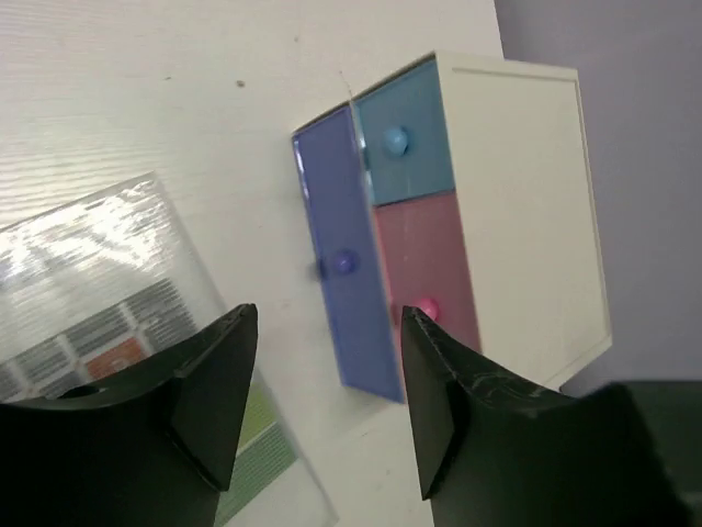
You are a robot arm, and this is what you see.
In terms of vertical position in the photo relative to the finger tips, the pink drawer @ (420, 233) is further up.
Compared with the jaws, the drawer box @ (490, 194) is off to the right.
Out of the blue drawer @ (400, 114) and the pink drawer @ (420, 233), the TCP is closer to the pink drawer.
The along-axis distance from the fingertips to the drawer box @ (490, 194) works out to 121 millimetres.
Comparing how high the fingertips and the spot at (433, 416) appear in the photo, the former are higher.
